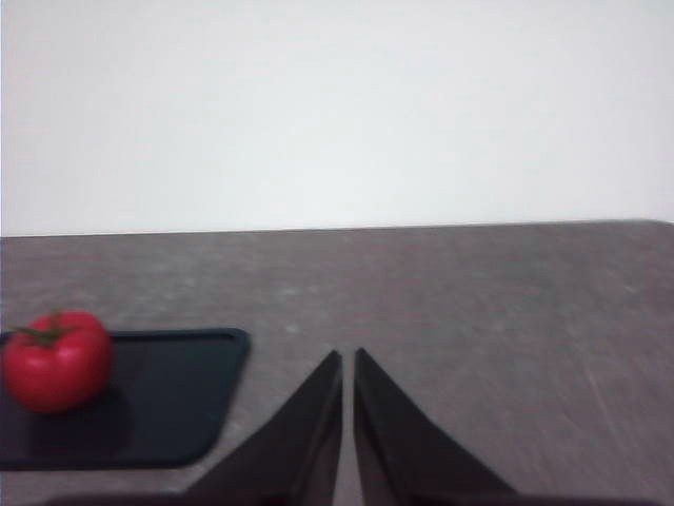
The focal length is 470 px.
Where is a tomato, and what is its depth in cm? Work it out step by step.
Location: (55, 359)
Endpoints: (46, 314), (69, 408)
Span in pixels = sqrt((69 - 46)^2 + (408 - 314)^2) = 97 px
Physical span ≈ 7.9 cm
Distance = focal length * physical span / span in pixels = 470 * 7.9 / 97 = 38.3 cm
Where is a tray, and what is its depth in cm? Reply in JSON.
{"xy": [169, 406], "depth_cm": 38.2}
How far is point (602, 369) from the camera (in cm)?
41.2
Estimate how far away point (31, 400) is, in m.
0.351
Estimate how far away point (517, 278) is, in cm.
56.5
